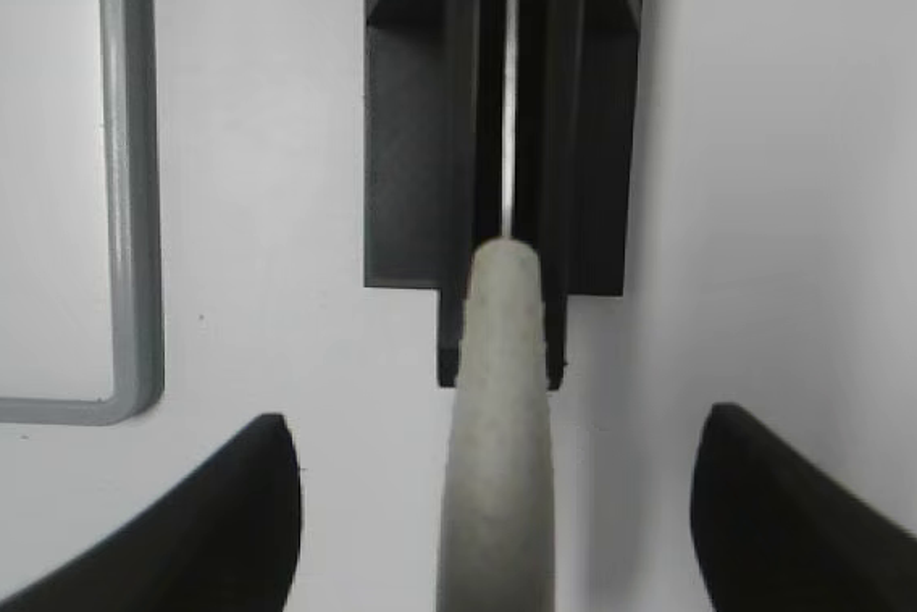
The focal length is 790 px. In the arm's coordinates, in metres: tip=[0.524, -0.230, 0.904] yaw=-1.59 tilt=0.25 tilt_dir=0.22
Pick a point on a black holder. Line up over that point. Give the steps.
Black holder: pixel (418, 112)
Going straight down, the gripper lands at: (502, 475)
Offset right in the image ~ -0.029 m
Offset up in the image ~ 0.062 m
Image right, in the arm's axes = (cos(yaw), sin(yaw)) = (cos(-1.59), sin(-1.59)) = (-0.019, -1.000)
Image up, in the arm's axes = (-sin(yaw), cos(yaw)) = (1.000, -0.019)
Move = offset right * image right + offset up * image up = -0.029 * (-0.019, -1.000) + 0.062 * (1.000, -0.019) = (0.063, 0.028) m
Goal = tip + move = (0.524, -0.230) + (0.063, 0.028) = (0.587, -0.202) m
Distance to move = sqrt(0.063**2 + 0.028**2) = 0.069 m
Lined up to begin with (within 0.02 m)? 0.069 >= 0.02, so no
